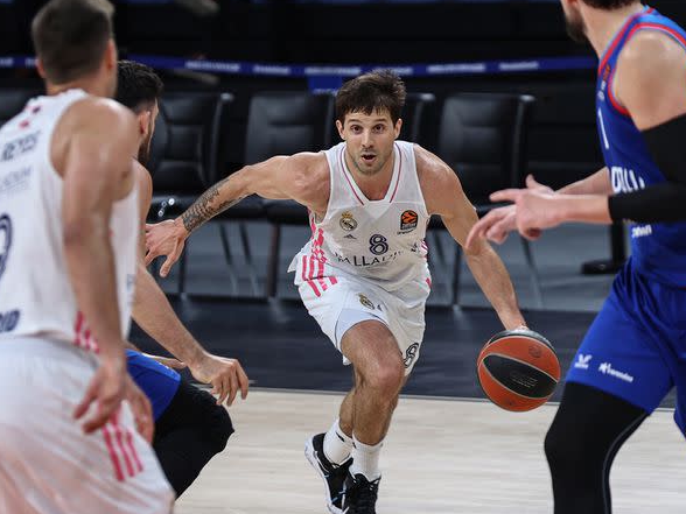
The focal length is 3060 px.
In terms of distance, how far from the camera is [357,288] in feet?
32.2

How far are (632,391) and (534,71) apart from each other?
668 inches

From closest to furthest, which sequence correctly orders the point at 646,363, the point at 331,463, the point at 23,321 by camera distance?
the point at 23,321
the point at 646,363
the point at 331,463

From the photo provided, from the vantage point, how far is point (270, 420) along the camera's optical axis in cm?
1221

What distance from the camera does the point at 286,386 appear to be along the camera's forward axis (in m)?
13.6

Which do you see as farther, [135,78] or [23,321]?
[135,78]

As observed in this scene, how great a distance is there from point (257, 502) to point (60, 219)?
4.56 m

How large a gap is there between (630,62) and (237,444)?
5326mm

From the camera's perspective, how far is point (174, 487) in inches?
311

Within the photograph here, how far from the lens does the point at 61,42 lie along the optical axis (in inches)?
215

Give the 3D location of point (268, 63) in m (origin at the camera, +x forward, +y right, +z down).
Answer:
(25.37, -0.61, -1.60)

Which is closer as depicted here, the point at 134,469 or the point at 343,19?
the point at 134,469

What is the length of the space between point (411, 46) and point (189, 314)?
8637 mm

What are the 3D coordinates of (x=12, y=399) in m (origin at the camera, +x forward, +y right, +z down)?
(5.24, -0.57, 0.24)

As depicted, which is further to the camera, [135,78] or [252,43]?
[252,43]

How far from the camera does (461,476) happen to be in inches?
413

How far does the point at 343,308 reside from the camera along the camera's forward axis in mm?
9594

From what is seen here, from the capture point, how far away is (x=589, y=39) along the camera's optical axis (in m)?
6.81

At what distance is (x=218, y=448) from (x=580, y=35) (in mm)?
1736

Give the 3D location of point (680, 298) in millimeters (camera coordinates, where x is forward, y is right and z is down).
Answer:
(6747, 744, 93)

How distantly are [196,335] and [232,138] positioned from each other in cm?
904

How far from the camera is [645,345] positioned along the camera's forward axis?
6.70 metres

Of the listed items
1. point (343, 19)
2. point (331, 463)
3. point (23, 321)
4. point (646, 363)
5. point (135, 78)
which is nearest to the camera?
point (23, 321)
